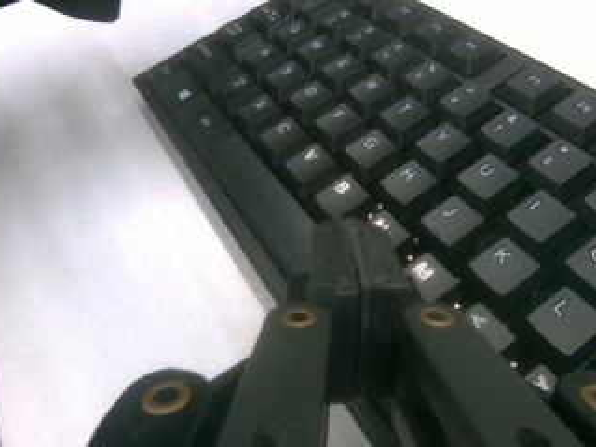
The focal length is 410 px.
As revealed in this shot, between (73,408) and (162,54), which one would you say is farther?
(162,54)

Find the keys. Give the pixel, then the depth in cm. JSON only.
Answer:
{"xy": [451, 216], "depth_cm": 11.7}

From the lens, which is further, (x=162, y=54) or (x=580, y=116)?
(x=162, y=54)

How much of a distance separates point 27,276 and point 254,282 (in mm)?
96

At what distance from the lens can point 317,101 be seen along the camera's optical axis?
15.5 cm

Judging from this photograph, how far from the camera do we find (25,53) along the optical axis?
26.3 centimetres

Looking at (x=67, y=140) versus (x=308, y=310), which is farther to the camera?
(x=67, y=140)

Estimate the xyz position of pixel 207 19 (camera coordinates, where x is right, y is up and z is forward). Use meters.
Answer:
(-0.054, 0.123, 0.244)

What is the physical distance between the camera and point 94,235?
16.9cm

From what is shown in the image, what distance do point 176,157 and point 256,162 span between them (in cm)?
5.6

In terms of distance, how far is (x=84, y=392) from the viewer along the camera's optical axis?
13.3 cm

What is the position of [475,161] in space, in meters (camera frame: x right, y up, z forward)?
(0.058, 0.020, 0.129)

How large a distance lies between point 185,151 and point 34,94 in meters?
0.135

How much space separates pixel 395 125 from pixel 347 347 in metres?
0.090

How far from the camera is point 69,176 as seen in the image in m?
0.191

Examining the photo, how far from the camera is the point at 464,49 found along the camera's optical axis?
0.152 m

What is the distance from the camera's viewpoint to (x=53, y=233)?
6.83 inches

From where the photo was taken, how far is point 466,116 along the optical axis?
0.443 feet
